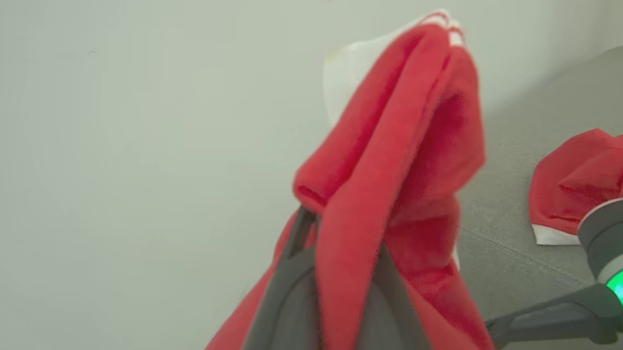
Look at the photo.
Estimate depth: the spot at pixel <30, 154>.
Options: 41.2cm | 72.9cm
41.2cm
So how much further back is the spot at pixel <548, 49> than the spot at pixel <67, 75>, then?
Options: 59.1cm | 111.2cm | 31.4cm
59.1cm
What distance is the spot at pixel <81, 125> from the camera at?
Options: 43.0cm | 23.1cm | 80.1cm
43.0cm
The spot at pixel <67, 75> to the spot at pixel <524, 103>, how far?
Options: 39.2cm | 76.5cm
76.5cm
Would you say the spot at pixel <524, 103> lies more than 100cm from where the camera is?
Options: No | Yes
No
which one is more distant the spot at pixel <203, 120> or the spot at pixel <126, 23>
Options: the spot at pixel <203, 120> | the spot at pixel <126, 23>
the spot at pixel <203, 120>
